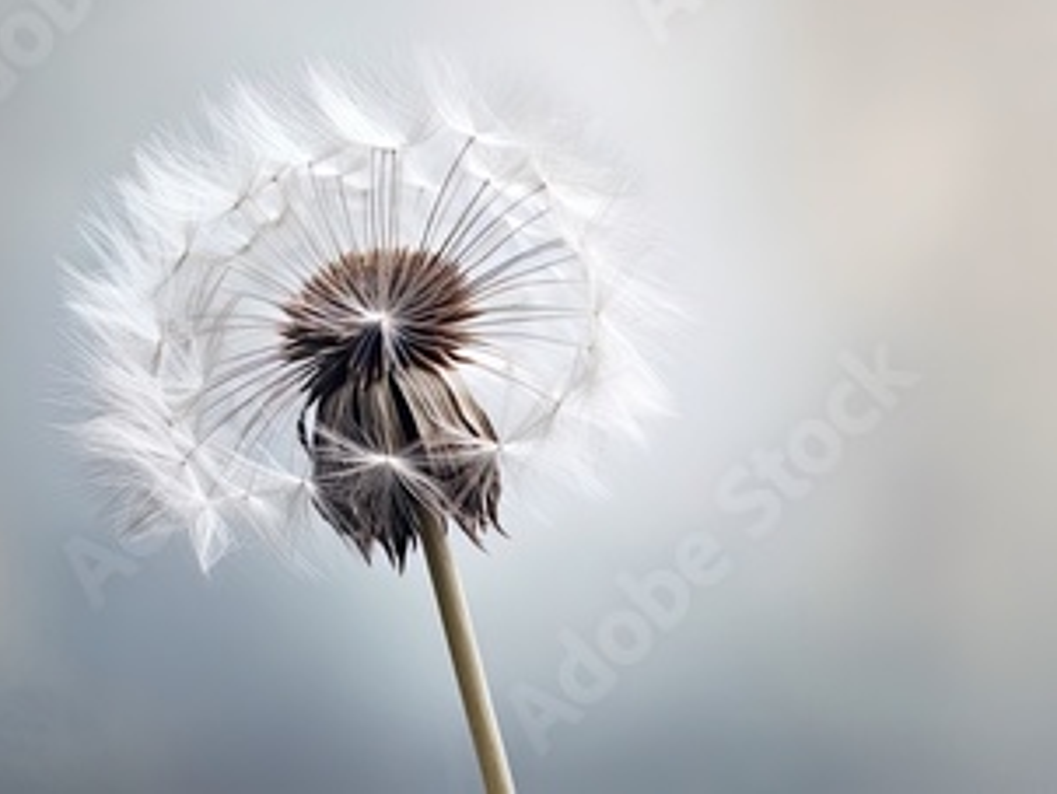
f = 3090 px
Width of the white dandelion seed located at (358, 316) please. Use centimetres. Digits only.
4.3

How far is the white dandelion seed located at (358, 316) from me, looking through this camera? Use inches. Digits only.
9.0

